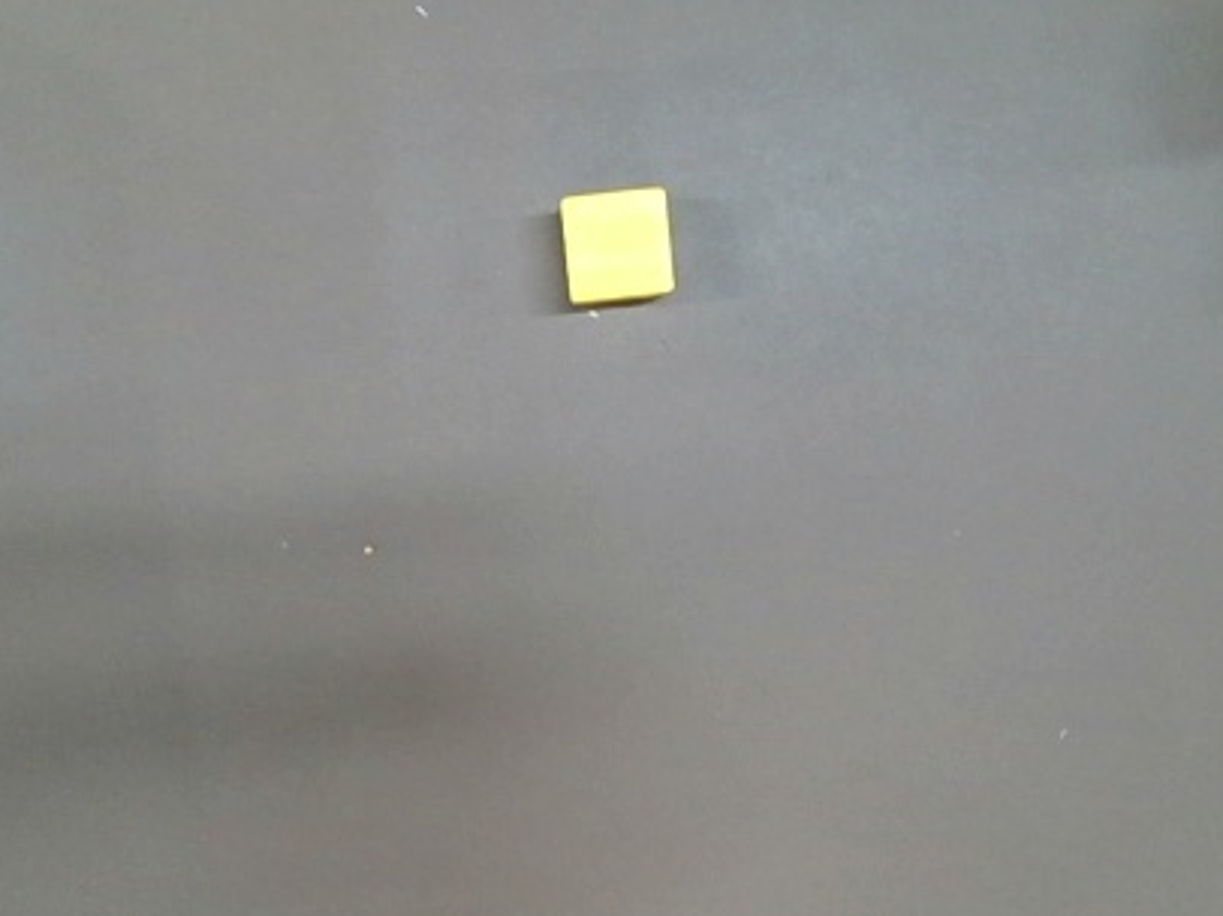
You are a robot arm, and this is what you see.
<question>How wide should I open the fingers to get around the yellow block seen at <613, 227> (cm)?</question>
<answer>4.8 centimeters</answer>
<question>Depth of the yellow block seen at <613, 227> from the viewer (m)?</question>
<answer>0.551 meters</answer>
